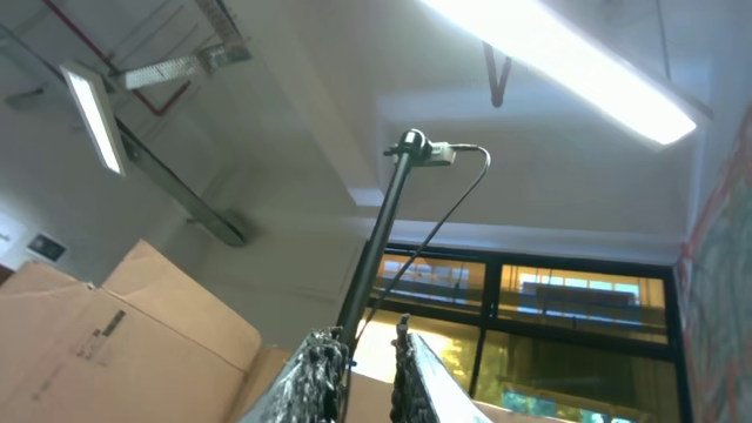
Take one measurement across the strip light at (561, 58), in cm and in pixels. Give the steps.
True size ≈ 18.4 cm
Edge pixels: (550, 78), (578, 31)
Size in pixels = √((578 - 550)² + (78 - 31)²) = 55 px
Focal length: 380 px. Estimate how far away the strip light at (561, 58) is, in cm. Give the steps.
Distance = focal length · true size / size in pixels = 380 · 18.4 / 55 = 127.1 cm
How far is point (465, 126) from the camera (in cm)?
270.6
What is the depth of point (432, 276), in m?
3.509
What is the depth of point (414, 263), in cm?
366.1
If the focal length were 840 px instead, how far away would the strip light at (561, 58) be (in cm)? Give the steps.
Distance = focal length · true size / size in pixels = 840 · 18.4 / 55 = 281.0 cm
